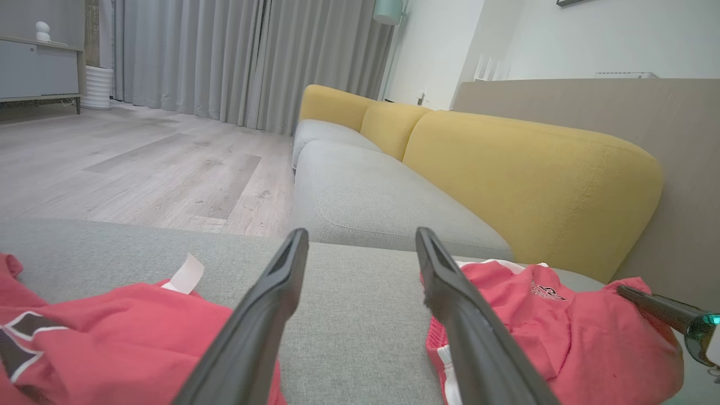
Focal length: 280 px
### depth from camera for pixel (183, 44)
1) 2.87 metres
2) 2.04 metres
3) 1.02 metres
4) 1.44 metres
1

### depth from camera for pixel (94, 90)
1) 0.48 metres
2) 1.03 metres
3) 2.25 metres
3

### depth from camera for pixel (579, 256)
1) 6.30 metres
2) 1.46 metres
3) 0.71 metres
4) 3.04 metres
3

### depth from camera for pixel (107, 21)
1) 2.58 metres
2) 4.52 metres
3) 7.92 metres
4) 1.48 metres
1

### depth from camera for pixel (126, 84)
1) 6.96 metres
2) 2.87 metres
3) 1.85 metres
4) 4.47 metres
2

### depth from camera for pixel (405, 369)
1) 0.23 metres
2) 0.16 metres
1

